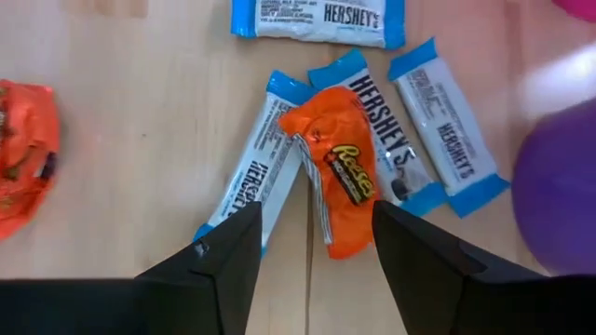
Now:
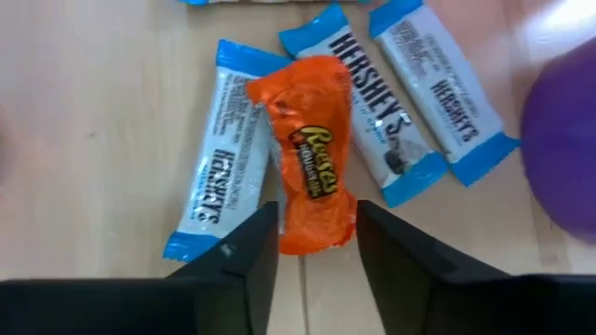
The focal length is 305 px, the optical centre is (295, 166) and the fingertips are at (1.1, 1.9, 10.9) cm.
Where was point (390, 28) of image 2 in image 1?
[407, 74]
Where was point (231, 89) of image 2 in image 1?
[275, 113]
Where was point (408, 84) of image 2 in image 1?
[418, 123]
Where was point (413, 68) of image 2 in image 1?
[423, 110]
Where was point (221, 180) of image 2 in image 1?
[252, 188]
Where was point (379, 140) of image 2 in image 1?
[388, 168]
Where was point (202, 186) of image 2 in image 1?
[235, 190]
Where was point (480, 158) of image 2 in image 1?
[475, 194]
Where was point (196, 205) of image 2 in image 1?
[227, 205]
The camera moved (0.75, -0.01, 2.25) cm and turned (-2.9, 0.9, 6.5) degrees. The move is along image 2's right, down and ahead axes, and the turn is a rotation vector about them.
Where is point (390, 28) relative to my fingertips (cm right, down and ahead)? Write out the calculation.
In image 1: (407, 74)
Lens distortion: small, but the shift is too small to rely on once the turn is undone
Estimated depth ≈ 14.4 cm
Right of the camera = (x - centre x) * depth / focal length = (390 - 295) * 14.4 / 305 = 4.5 cm
Down from the camera = (y - centre y) * depth / focal length = (28 - 166) * 14.4 / 305 = -6.5 cm
Offset = (right, down, depth) - fingertips = (4.5, -6.5, 14.4) - (1.1, 1.9, 10.9) = (3.4, -8.4, 3.5) cm
Between the fingers? no
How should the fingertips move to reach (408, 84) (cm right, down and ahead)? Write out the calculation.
In image 1: (418, 123)
Lens distortion: small, but the shift is too small to rely on once the turn is undone
Estimated depth ≈ 14.6 cm
Right of the camera = (x - centre x) * depth / focal length = (408 - 295) * 14.6 / 305 = 5.4 cm
Down from the camera = (y - centre y) * depth / focal length = (84 - 166) * 14.6 / 305 = -3.9 cm
Offset = (right, down, depth) - fingertips = (5.4, -3.9, 14.6) - (1.1, 1.9, 10.9) = (4.3, -5.8, 3.7) cm
Between the fingers? no
